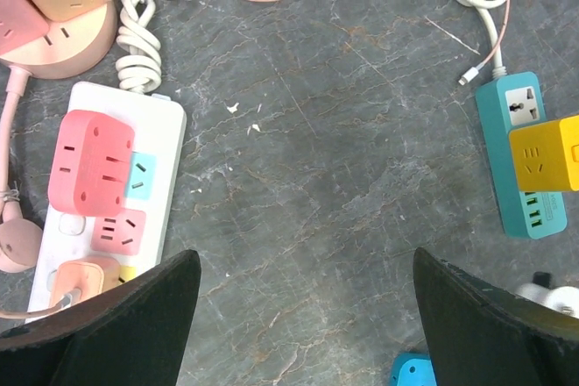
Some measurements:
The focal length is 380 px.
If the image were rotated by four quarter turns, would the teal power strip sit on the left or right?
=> right
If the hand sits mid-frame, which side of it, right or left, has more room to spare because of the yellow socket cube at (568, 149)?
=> left
